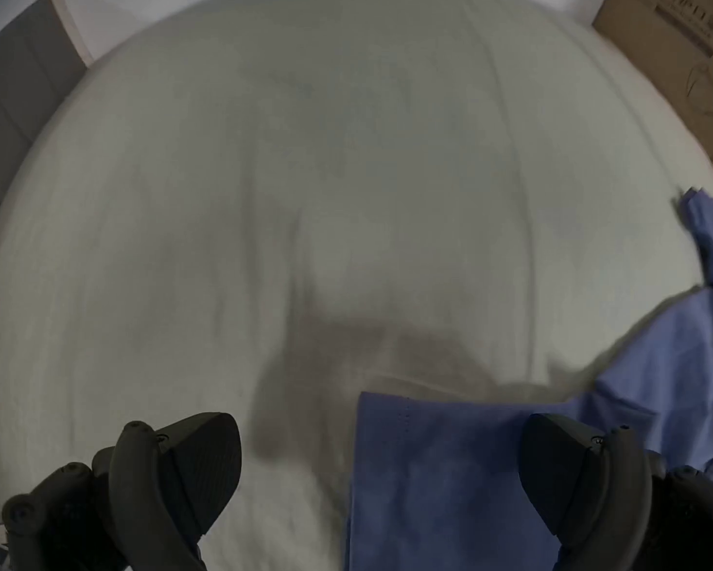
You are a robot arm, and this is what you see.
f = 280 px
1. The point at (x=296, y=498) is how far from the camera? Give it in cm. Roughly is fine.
I'd say 9 cm.
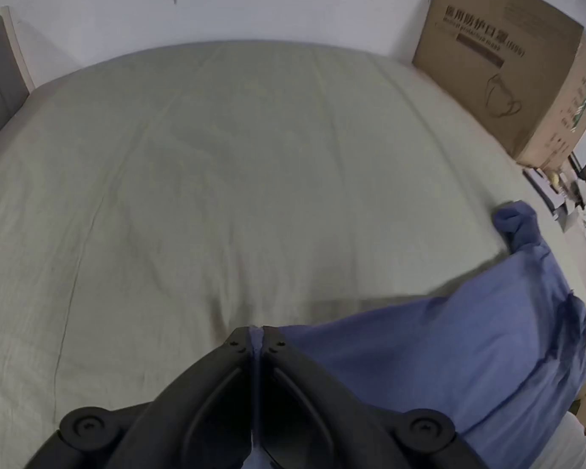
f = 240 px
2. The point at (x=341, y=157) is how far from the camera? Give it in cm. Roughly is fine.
I'd say 30 cm.
